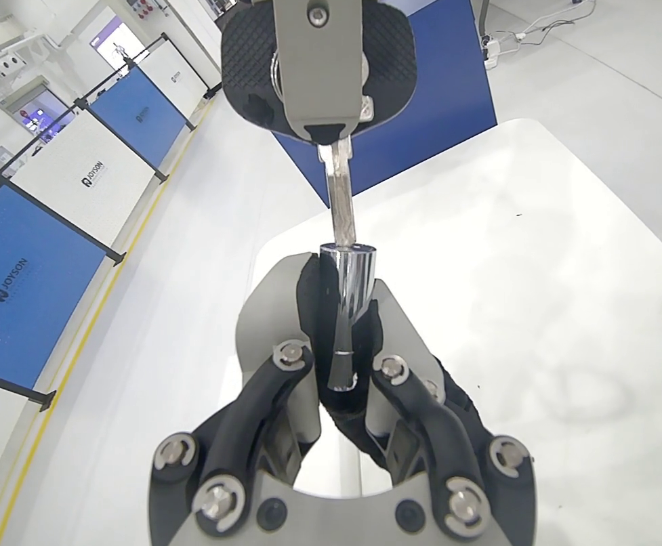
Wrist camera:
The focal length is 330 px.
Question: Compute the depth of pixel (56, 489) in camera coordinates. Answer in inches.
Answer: 65.4 inches

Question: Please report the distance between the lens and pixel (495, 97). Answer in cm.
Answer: 166.0 centimetres

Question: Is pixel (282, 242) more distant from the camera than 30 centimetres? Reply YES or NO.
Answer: YES

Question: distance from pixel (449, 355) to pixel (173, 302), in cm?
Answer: 214.9 centimetres

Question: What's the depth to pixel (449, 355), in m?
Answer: 0.370 metres

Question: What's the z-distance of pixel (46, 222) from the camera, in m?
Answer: 2.777 metres

